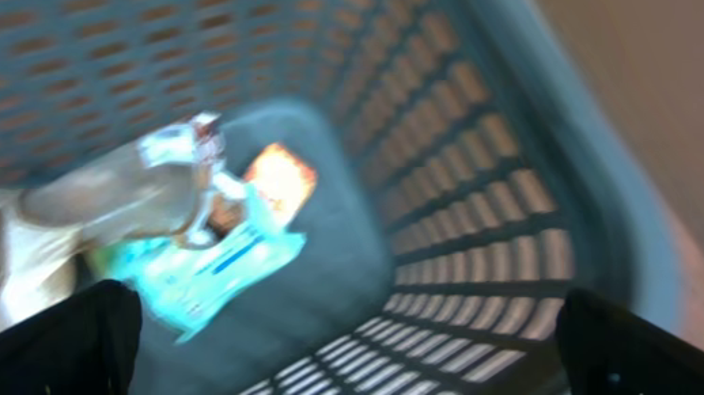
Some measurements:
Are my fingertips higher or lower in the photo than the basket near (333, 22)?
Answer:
Lower.
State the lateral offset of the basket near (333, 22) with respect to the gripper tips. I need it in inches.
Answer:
0.4in to the left.
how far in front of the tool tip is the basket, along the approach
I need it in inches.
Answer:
11.0in.
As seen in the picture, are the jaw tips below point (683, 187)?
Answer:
Yes.
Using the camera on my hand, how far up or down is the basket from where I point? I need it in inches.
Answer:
0.5in up.
